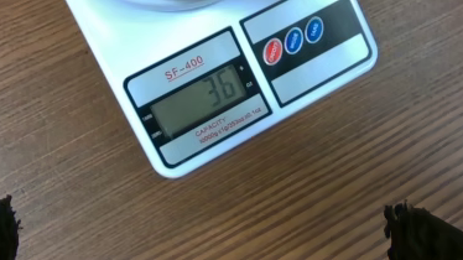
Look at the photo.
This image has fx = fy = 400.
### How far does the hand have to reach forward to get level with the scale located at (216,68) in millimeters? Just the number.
135

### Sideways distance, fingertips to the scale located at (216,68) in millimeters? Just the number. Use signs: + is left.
-2

